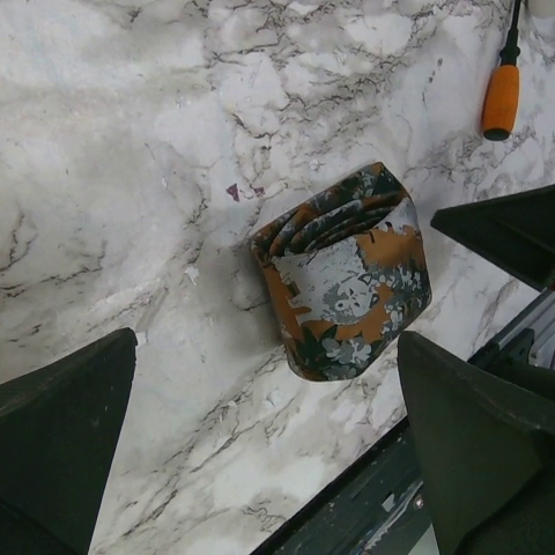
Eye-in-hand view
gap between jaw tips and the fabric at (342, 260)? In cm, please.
7.0 centimetres

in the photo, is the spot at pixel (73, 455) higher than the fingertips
no

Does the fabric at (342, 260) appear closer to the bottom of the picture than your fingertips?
no

